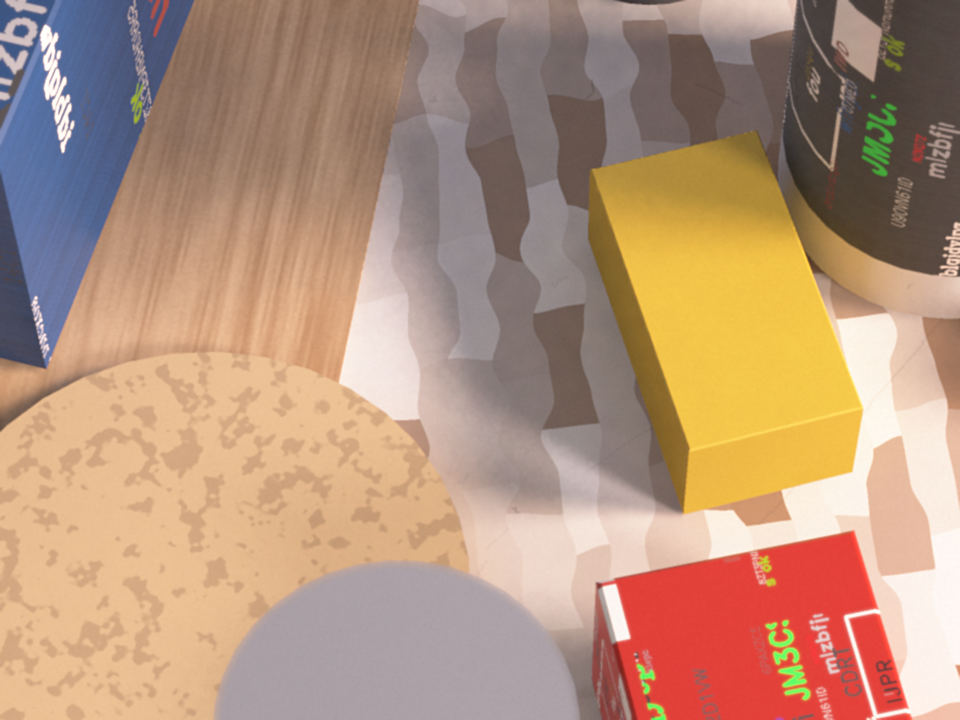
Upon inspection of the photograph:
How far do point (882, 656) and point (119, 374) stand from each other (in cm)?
15.7

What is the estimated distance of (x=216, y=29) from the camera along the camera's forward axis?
2.267 ft

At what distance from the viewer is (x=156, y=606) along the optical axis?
622 millimetres

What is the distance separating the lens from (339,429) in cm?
64.0

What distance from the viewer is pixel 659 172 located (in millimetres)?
645

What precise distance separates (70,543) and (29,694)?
30 millimetres

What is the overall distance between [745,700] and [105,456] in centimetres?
13.4

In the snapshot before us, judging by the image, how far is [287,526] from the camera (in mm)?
630

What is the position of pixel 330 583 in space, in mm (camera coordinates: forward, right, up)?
(293, -13, -19)

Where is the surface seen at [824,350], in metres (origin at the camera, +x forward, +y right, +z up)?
(0.625, 0.062, 0.002)

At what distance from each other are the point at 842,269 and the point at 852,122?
46 mm

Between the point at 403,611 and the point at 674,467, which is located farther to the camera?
the point at 674,467

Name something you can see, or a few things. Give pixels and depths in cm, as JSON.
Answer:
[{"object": "block", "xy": [723, 322], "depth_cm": 62.8}]

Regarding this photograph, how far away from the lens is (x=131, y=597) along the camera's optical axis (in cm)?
62.3

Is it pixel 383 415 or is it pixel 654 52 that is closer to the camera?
pixel 383 415

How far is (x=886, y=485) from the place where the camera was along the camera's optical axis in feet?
2.096

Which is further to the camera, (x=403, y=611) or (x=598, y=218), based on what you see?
(x=598, y=218)

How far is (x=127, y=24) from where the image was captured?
65.0cm
